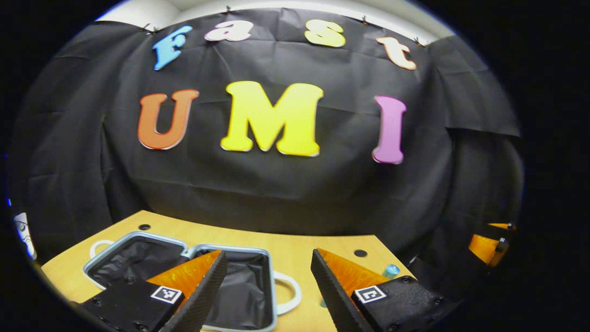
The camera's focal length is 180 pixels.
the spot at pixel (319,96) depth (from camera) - 22.7 inches
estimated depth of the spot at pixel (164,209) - 22.4 inches
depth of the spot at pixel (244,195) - 23.2 inches
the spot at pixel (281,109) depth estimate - 22.4 inches
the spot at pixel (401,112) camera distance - 23.8 inches
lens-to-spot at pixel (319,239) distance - 23.9 inches
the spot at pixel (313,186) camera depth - 23.7 inches
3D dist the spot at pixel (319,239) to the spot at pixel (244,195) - 13.4 inches
